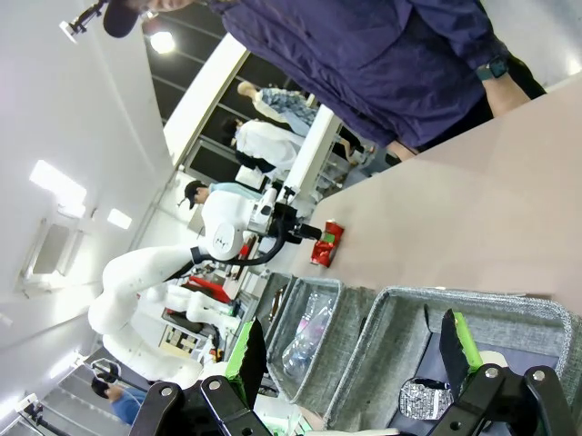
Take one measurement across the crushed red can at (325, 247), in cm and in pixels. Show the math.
Real size ≈ 11.7 cm
Opposite edges: (319, 263), (335, 222)
Size in pixels = √((335 - 319)² + (263 - 222)²) = 44 px
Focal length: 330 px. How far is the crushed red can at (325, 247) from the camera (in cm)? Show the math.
Distance from the camera = focal length · real size / size in pixels = 330 · 11.7 / 44 = 87.7 cm
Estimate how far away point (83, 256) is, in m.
3.390
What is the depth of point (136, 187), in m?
4.405
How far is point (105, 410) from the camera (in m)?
3.514
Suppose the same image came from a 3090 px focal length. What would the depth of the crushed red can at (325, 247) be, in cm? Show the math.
Distance from the camera = focal length · real size / size in pixels = 3090 · 11.7 / 44 = 821.7 cm
